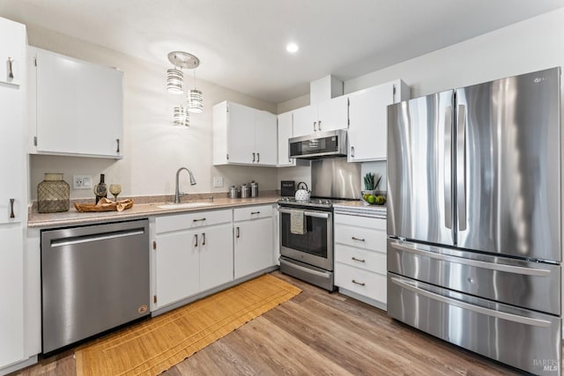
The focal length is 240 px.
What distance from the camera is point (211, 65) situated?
8.80 ft

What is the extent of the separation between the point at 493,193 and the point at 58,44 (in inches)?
140

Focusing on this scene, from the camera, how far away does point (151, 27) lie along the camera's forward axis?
2.01 m

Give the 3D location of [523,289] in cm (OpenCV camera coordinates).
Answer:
(143, 60, 143)

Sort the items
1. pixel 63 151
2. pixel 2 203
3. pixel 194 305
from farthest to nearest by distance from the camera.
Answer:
pixel 194 305 > pixel 63 151 > pixel 2 203

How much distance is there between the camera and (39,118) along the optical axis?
179 cm

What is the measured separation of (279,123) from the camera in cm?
354

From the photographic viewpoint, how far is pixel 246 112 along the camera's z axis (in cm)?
324

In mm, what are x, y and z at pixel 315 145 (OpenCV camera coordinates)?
(414, -516, 2938)

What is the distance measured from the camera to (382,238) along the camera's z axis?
2131 millimetres

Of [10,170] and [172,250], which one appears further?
[172,250]

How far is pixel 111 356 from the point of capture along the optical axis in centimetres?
162

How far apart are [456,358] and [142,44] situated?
3.56 metres

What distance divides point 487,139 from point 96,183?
3.18 m

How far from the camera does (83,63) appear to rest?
1968mm

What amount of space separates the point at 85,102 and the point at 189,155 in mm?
1150

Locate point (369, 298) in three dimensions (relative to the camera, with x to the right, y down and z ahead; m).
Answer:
(0.82, 1.03, 2.25)

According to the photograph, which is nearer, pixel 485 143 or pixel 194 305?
pixel 485 143

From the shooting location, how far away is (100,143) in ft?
6.79

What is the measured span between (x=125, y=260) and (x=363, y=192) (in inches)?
96.2

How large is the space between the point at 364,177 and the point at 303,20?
1753 mm

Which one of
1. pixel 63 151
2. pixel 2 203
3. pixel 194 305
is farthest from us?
pixel 194 305

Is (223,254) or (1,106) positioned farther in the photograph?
(223,254)
